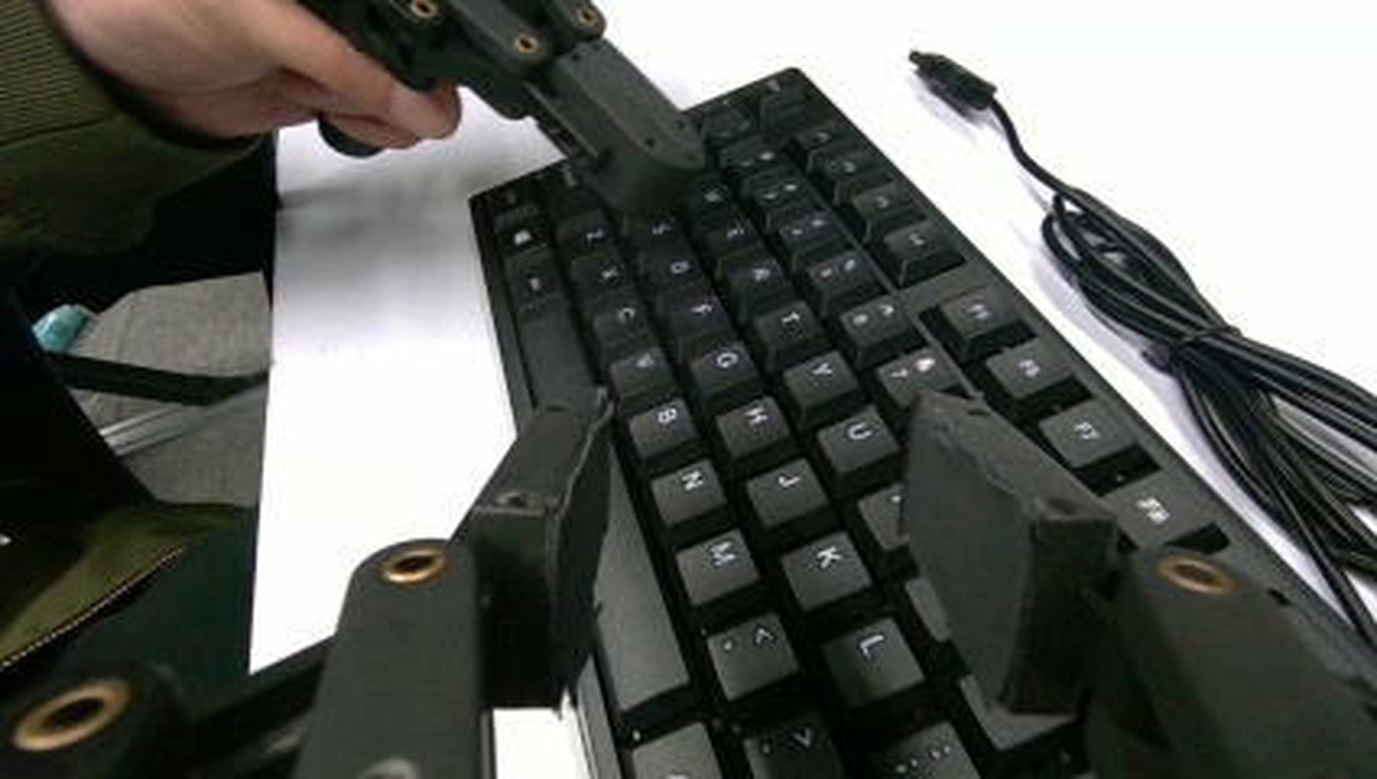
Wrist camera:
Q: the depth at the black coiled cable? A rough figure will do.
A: Approximately 0.15 metres.
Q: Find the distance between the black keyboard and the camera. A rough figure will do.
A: Approximately 0.18 metres.
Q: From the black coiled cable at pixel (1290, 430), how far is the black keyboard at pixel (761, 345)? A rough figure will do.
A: Approximately 0.12 metres.
